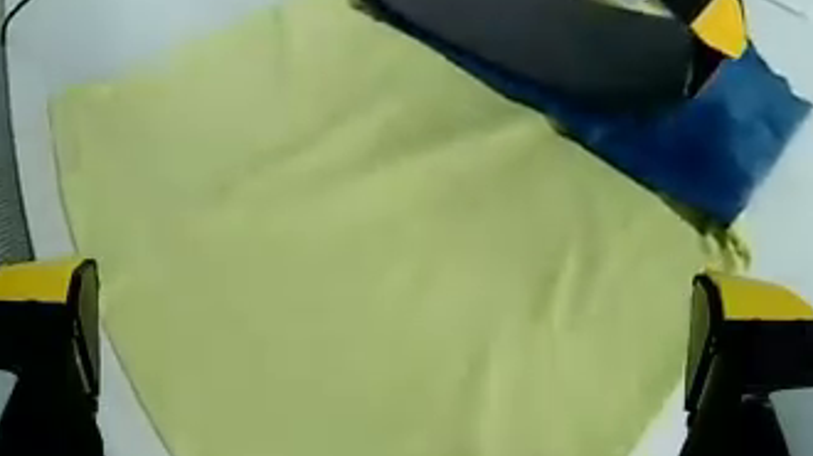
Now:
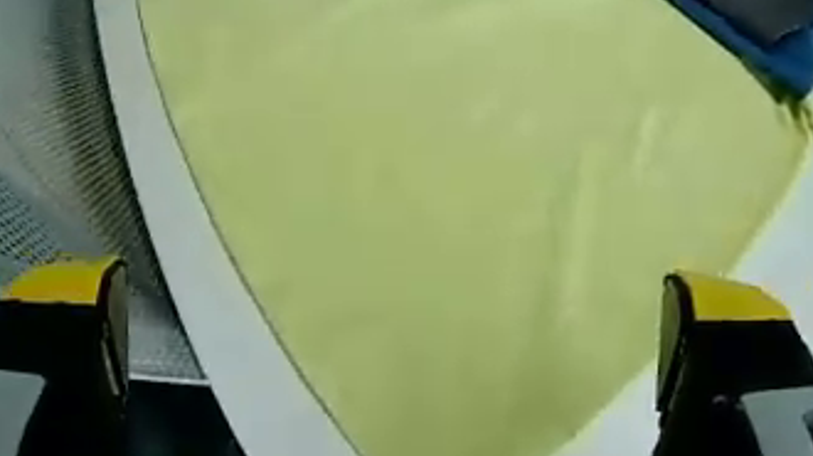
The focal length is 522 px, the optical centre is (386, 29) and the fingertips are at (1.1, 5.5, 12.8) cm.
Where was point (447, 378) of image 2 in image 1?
out of view
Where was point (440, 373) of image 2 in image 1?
out of view
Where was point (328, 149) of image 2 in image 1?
[246, 332]
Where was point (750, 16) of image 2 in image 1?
[670, 149]
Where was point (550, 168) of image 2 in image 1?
[466, 333]
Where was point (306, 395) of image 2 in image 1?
out of view
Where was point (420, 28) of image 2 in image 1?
[331, 203]
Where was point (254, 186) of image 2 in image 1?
[178, 370]
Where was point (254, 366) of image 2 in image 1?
out of view
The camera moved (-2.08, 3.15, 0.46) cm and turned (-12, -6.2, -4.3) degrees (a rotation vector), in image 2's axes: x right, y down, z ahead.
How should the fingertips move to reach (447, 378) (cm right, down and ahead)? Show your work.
In image 1: out of view, so can't triangulate
Depth ≈ 13.8 cm
Right of the camera ≈ 1.9 cm
Down from the camera ≈ 11.1 cm
Offset = (right, down, depth) - fingertips = (1.9, 11.1, 13.8) - (1.1, 5.5, 12.8) = (0.8, 5.6, 1.0) cm
Between the fingers? no
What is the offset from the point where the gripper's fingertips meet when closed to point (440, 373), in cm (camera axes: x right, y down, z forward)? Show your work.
In image 1: out of view, so can't triangulate
Depth ≈ 13.9 cm
Right of the camera ≈ 1.7 cm
Down from the camera ≈ 10.9 cm
Offset = (right, down, depth) - fingertips = (1.7, 10.9, 13.9) - (1.1, 5.5, 12.8) = (0.6, 5.4, 1.1) cm
Between the fingers? no
